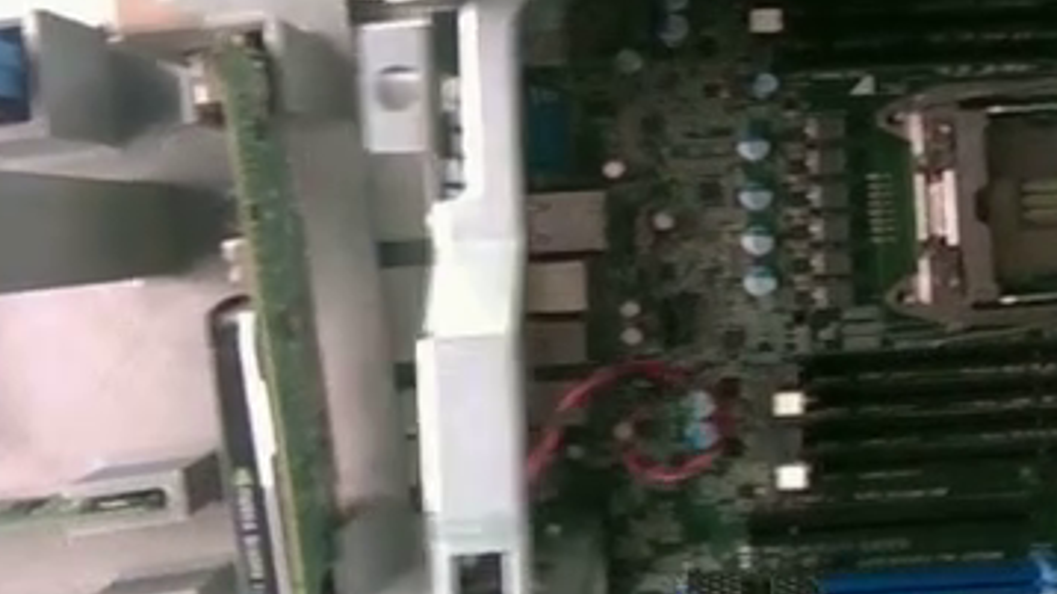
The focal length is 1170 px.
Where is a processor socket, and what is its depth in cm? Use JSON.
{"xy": [1049, 184], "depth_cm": 36.2}
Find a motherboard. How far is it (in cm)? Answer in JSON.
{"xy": [952, 231], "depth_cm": 35.8}
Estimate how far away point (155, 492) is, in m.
0.350
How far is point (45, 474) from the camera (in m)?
0.365
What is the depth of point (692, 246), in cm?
36.2
